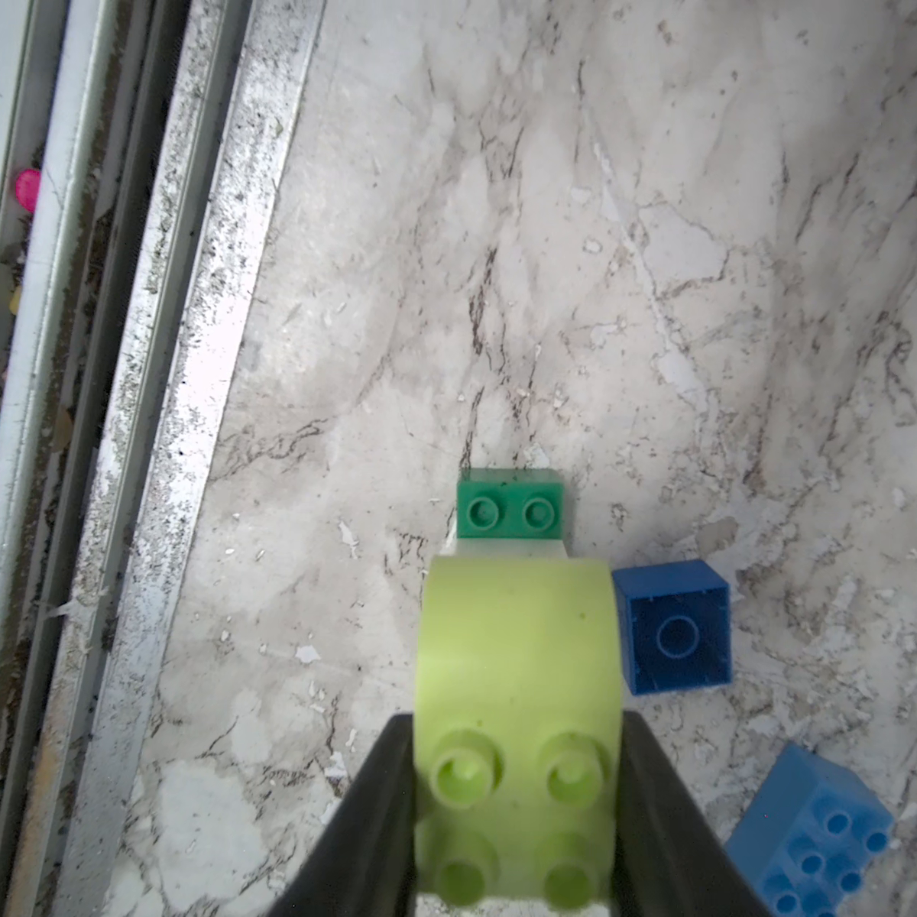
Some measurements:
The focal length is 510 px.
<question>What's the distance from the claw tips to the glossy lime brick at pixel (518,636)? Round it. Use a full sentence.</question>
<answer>The gap from the gripper tips to the glossy lime brick at pixel (518,636) is around 3 centimeters.</answer>
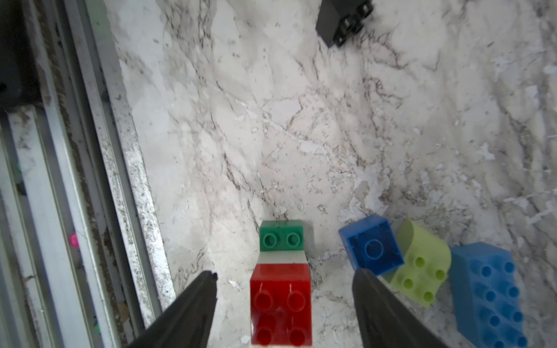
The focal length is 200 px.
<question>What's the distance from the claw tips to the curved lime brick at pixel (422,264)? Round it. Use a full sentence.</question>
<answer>The gap from the gripper tips to the curved lime brick at pixel (422,264) is around 11 centimeters.</answer>
